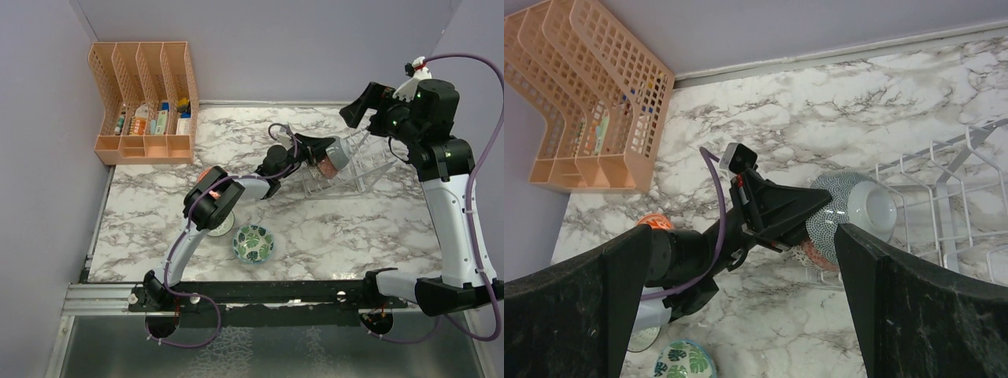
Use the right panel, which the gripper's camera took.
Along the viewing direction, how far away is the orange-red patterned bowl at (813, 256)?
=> Roughly 382 millimetres
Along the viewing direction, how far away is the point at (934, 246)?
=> Roughly 450 millimetres
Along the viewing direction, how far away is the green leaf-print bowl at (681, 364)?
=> Roughly 542 millimetres
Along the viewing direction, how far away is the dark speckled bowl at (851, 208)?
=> Roughly 316 millimetres
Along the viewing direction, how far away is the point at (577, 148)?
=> Roughly 806 millimetres
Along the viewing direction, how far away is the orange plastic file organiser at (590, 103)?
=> Roughly 756 millimetres
